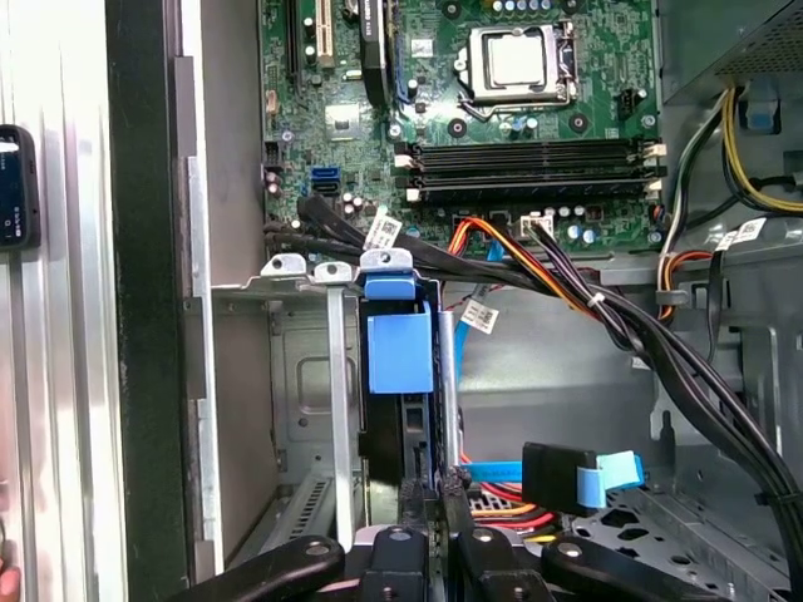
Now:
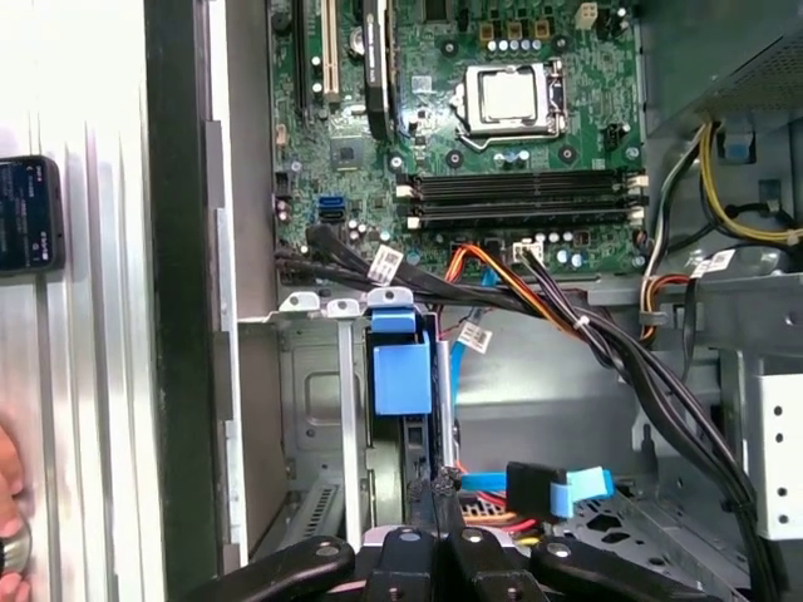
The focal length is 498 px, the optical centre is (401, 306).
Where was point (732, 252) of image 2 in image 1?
[762, 221]
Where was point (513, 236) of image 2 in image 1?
[520, 210]
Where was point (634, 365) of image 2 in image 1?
[655, 344]
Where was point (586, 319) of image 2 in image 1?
[601, 296]
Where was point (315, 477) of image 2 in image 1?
[308, 469]
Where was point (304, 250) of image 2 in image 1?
[295, 225]
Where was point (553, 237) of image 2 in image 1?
[564, 212]
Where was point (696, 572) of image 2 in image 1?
[727, 571]
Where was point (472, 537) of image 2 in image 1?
[482, 536]
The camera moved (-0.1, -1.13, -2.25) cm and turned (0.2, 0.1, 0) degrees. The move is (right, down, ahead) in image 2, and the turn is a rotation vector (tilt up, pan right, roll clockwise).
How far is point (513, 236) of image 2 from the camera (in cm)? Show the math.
Same point in image 1: (520, 210)
Lens distortion: small
Corrected for the turn = (520, 210) rotated by (-0.2, -0.1, 0) degrees = (519, 212)
Disparity in y = 212 - 236 = -24 px
Pixels from centre = 212 - 306 = -94 px
Depth = (focal length × move down - pixels from centre × move ahead) / disparity = (498 × (-1.13) - (-94) × (-2.25)) / (-24) = (-562.74 - 211.5) / (-24) = -774.24 / (-24) = 32.3 cm
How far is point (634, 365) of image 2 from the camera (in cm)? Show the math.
Same point in image 1: (655, 344)
Lens distortion: small
Corrected for the turn = (655, 344) rotated by (-0.2, -0.1, 0) degrees = (654, 346)
Disparity in x = 654 - 634 = 20 px
Pixels from centre = 654 - 401 = 253 px
Depth = (focal length × move right - pixels from centre × move ahead) / disparity = (498 × (-0.1) - 253 × (-2.25)) / 20 = (-49.8 - (-569.25)) / 20 = 519.45 / 20 = 26.0 cm
